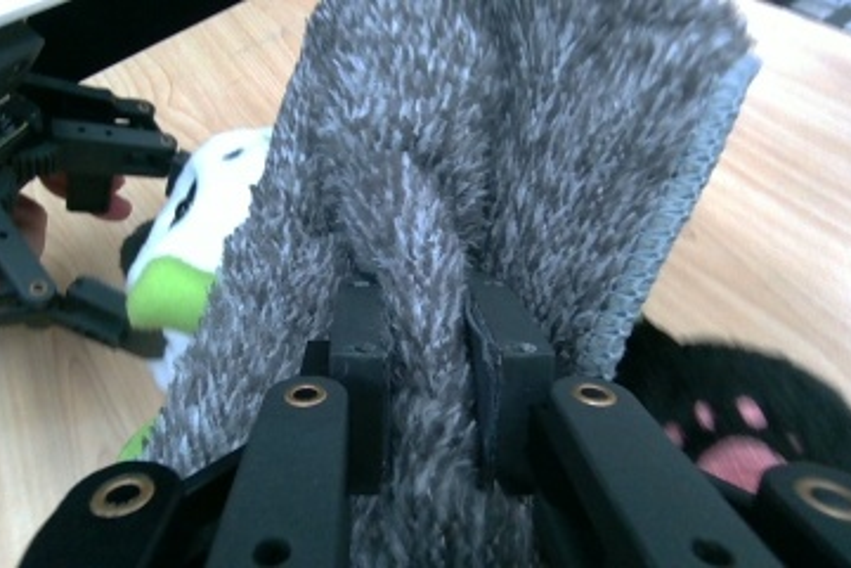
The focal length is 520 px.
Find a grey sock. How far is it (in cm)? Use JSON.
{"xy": [492, 143], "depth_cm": 11.4}
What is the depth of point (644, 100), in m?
0.09
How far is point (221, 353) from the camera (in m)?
0.10
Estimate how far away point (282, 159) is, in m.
0.12
